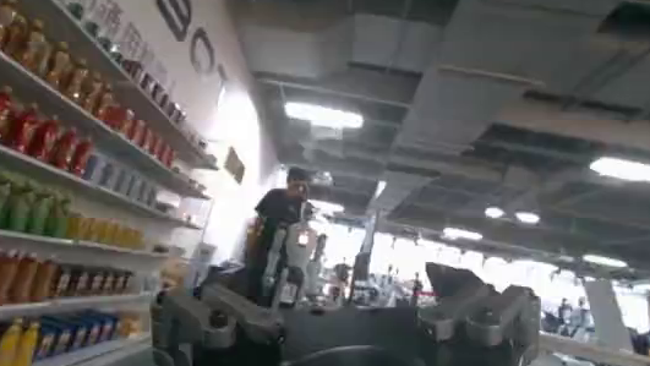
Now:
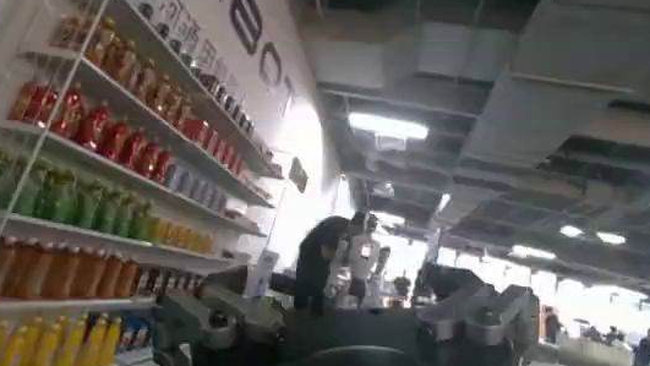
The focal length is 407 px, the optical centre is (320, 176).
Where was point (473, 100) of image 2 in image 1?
[404, 91]
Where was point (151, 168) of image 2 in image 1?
[68, 160]
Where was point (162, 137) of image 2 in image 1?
[80, 127]
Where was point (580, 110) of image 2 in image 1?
[500, 100]
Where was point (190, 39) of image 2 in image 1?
[110, 22]
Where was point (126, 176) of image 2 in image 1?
[39, 169]
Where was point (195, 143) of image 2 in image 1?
[118, 133]
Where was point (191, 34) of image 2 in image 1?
[111, 17]
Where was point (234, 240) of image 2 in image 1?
[166, 234]
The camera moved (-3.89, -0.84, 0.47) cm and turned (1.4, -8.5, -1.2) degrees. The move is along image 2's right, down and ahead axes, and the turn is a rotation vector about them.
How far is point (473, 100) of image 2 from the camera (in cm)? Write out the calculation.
In image 1: (404, 91)
Lens distortion: small
Without the rotation = (404, 91) rotated by (-1.4, 8.5, 1.2) degrees = (471, 100)
Parallax in x = 471 - 473 = -2 px, too small to triangulate
Estimated depth ≈ 549.9 cm
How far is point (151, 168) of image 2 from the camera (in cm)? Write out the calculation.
In image 1: (68, 160)
Lens distortion: small
Without the rotation = (68, 160) rotated by (-1.4, 8.5, 1.2) degrees = (145, 167)
Parallax in x = 145 - 151 = -6 px, too small to triangulate
Estimated depth ≈ 217.6 cm
